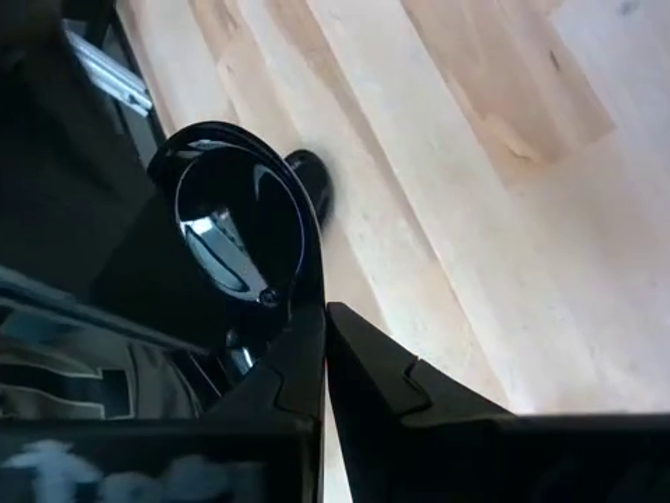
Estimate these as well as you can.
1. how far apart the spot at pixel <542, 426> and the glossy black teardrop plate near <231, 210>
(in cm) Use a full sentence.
The Euclidean distance from the spot at pixel <542, 426> to the glossy black teardrop plate near <231, 210> measures 9.5 cm.
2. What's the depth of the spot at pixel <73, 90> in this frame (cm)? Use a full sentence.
Relative to the camera, the spot at pixel <73, 90> sits at a depth of 8.2 cm.
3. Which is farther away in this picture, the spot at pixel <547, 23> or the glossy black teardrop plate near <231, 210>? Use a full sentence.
Between the spot at pixel <547, 23> and the glossy black teardrop plate near <231, 210>, the object deeper in the scene is the spot at pixel <547, 23>.
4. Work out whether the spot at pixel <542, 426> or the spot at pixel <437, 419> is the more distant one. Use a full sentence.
When the spot at pixel <542, 426> and the spot at pixel <437, 419> are compared by camera distance, the farther is the spot at pixel <437, 419>.
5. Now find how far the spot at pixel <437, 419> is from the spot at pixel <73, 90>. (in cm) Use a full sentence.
The spot at pixel <73, 90> and the spot at pixel <437, 419> sit about 8.5 cm from each other.
